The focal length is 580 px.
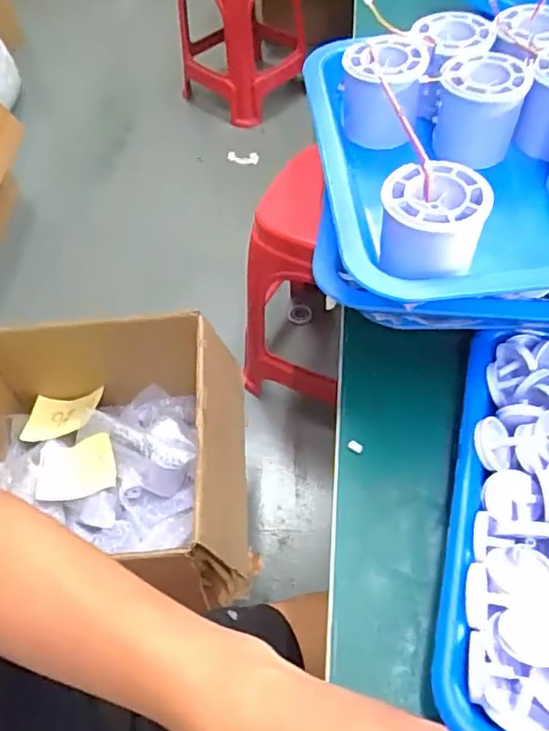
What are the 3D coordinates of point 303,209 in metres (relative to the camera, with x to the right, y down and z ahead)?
(0.047, -0.252, 0.932)

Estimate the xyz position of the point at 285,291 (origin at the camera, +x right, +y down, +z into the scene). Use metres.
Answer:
(0.026, -0.178, 1.383)

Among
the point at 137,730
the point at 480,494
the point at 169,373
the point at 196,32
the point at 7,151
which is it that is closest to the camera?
the point at 480,494

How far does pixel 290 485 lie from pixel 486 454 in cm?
86.3

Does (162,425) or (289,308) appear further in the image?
(289,308)

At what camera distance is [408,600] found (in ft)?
1.02

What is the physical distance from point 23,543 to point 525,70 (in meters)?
0.41

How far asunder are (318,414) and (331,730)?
1.00 metres

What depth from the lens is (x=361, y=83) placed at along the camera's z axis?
38.1cm

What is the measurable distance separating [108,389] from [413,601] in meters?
0.91

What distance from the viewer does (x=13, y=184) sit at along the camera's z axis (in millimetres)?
1587

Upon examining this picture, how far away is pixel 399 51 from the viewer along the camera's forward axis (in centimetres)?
38.9

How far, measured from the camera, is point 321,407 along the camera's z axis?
1.24 metres

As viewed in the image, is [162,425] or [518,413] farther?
[162,425]

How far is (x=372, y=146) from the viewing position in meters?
0.41

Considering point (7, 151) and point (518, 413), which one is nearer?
point (518, 413)

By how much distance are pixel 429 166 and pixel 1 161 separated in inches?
61.30

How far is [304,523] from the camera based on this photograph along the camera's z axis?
112.2 centimetres

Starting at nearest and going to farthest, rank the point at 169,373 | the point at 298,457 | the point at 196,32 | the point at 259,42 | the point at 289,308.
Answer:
the point at 169,373 → the point at 298,457 → the point at 289,308 → the point at 196,32 → the point at 259,42

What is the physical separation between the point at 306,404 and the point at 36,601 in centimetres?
97.0

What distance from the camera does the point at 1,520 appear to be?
332 millimetres

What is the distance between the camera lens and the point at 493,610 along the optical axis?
11.12 inches

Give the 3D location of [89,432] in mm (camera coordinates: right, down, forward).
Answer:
(-323, 117, 1015)
